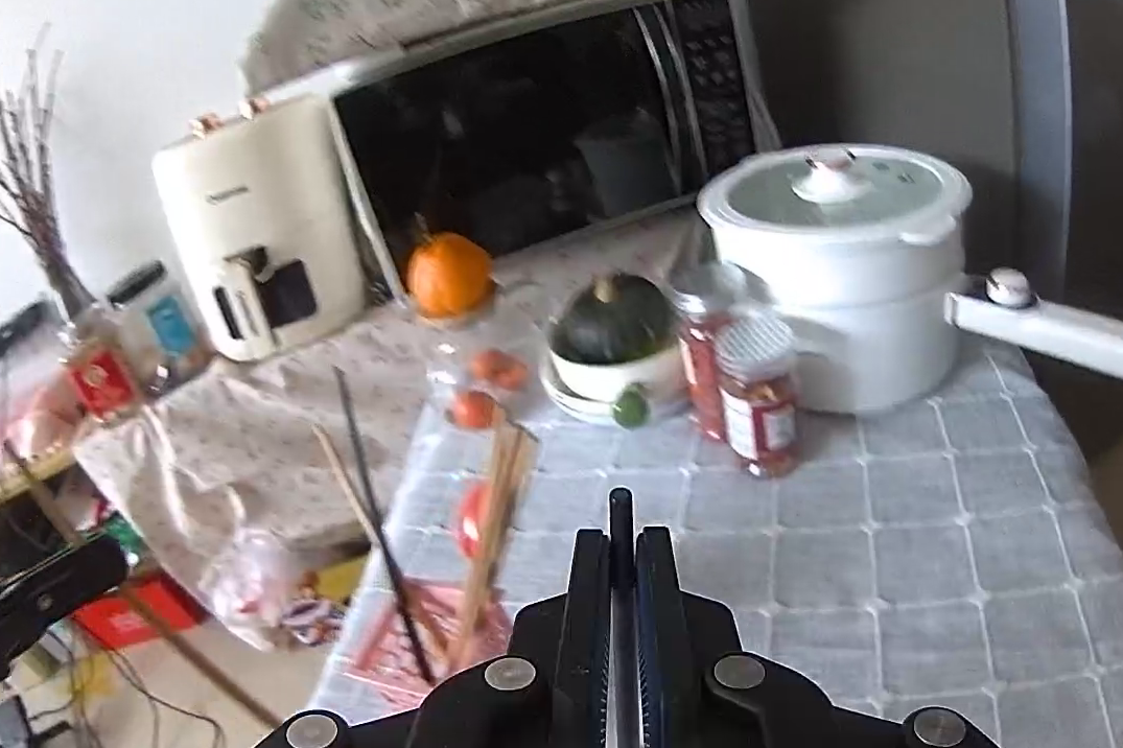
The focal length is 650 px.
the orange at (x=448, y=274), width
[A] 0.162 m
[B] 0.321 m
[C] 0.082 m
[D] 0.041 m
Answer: C
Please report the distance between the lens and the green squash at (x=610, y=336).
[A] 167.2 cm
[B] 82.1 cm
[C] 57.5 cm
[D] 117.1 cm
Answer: C
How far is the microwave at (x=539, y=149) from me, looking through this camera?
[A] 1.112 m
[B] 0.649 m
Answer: B
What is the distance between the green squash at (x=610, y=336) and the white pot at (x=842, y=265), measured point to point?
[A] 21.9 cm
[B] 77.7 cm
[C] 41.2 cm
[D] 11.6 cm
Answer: A
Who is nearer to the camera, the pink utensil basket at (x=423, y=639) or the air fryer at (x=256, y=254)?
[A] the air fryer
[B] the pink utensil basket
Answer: B
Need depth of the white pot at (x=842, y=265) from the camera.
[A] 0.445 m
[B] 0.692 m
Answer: A
